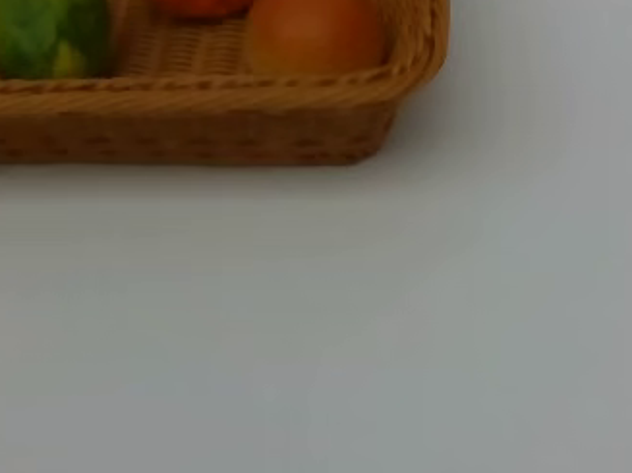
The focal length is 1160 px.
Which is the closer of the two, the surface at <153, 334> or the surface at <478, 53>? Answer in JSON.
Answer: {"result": "surface at <153, 334>"}
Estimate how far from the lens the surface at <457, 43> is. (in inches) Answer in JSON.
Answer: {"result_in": 23.7}
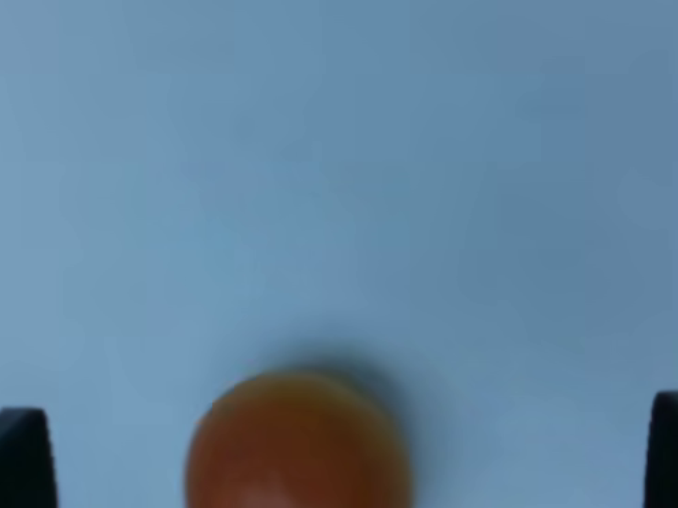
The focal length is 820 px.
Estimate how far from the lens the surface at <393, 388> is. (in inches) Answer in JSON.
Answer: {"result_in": 10.5}
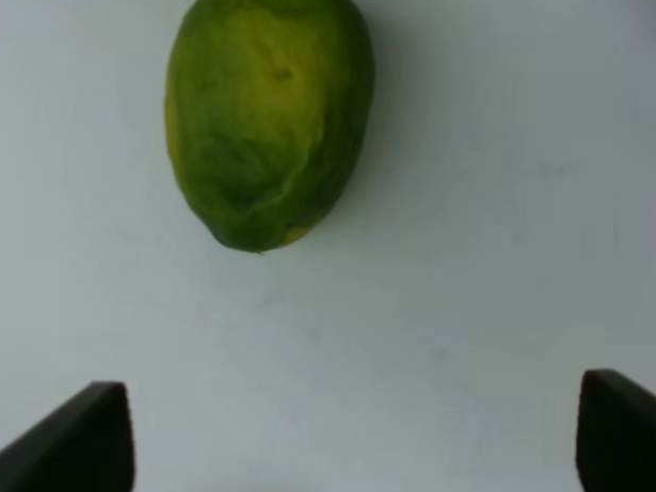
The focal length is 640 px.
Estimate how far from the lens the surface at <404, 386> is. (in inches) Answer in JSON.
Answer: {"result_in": 9.2}
